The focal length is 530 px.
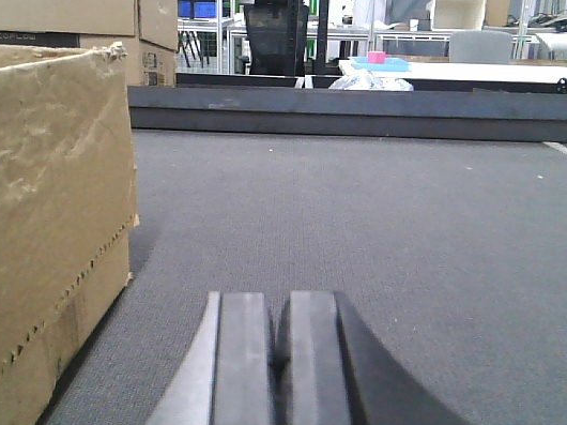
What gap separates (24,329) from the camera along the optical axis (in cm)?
28.4

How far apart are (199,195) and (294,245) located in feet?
0.60

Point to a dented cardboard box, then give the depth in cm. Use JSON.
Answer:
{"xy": [31, 238], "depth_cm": 28.2}

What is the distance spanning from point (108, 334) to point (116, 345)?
0.055ft

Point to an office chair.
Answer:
(276, 12)

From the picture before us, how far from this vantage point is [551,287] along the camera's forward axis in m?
0.47

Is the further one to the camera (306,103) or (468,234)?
(306,103)

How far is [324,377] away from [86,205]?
0.25 meters

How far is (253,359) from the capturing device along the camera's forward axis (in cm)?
9.0

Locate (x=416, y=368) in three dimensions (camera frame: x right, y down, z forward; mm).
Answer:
(94, 110, 384)

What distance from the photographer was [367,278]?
0.48 m

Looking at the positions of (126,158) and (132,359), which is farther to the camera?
(126,158)

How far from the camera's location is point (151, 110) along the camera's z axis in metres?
1.19

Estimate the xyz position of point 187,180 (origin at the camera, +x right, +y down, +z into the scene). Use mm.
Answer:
(-132, -44, 729)

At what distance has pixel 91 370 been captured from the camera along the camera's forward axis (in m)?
0.35

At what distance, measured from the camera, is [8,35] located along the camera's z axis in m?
1.06

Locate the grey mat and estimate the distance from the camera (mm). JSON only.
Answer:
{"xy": [394, 226], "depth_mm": 592}

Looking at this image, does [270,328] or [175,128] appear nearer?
[270,328]

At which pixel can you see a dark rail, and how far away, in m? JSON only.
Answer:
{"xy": [362, 112], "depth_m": 1.107}

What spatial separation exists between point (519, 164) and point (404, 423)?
840 mm

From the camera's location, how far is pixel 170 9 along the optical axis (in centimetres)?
132.6
